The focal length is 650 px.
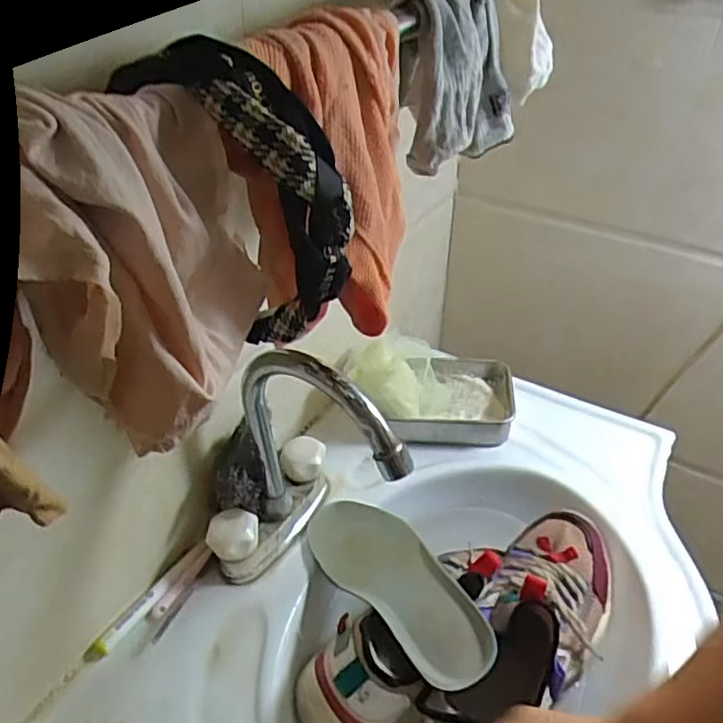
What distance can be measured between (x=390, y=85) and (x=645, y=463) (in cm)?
45.7

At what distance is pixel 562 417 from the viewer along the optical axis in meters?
0.701

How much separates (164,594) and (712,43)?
67.9 cm

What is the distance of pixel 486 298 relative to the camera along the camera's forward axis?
0.867m

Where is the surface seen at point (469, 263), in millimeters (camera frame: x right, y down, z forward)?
(141, -128, 850)

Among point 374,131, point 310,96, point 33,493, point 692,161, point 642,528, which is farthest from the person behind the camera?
point 692,161

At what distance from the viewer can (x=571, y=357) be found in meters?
0.851

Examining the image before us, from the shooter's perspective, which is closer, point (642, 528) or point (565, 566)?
point (565, 566)

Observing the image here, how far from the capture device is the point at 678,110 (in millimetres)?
617

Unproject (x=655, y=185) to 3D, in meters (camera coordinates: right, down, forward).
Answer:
(0.315, -0.188, 0.697)

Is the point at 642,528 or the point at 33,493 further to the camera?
the point at 642,528

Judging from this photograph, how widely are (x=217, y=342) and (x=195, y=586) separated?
0.322m

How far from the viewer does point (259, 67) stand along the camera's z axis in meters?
0.285

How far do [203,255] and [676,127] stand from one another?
533mm

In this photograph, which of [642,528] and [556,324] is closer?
[642,528]

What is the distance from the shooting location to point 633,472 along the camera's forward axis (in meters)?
0.640

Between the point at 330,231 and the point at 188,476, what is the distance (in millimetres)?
332

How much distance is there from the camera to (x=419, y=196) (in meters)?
0.769

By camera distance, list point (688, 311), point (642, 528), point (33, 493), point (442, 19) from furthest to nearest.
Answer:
1. point (688, 311)
2. point (642, 528)
3. point (442, 19)
4. point (33, 493)

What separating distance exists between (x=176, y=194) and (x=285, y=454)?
1.247 ft

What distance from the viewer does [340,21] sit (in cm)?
34.1

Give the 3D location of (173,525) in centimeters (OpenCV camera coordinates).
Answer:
(-16.3, 14.2, 56.5)

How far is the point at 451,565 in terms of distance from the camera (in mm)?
606
